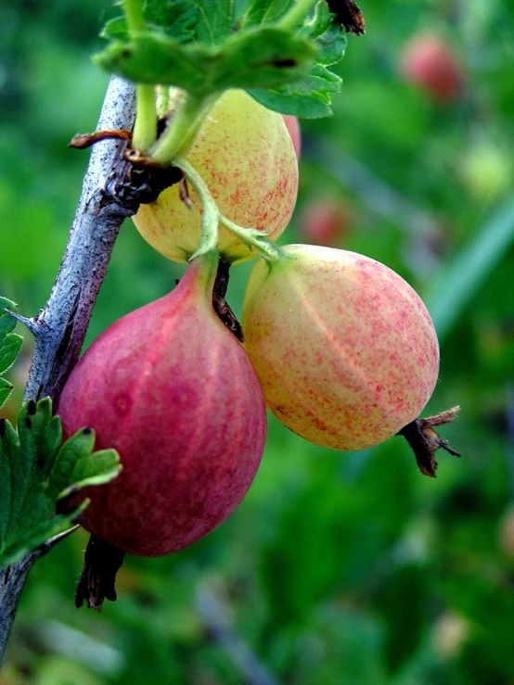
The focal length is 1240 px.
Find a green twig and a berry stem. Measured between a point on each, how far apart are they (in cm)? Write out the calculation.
Green twig: pixel (183, 127), depth ≈ 10.1 cm
Berry stem: pixel (219, 219), depth ≈ 10.7 cm
Gap in the image plane ≈ 0.7 cm
Depth gap = 10.7 - 10.1 = 0.6 cm
Total distance = √(gap in the image plane² + depth gap²) = √(0.7² + 0.6²) = 0.9 cm
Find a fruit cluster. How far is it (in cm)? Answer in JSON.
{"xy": [222, 384], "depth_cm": 10.5}
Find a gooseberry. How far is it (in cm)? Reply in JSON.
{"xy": [167, 421], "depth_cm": 10.3}
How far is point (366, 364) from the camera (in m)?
0.11
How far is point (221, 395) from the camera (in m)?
0.10
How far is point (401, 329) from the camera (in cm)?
11.5
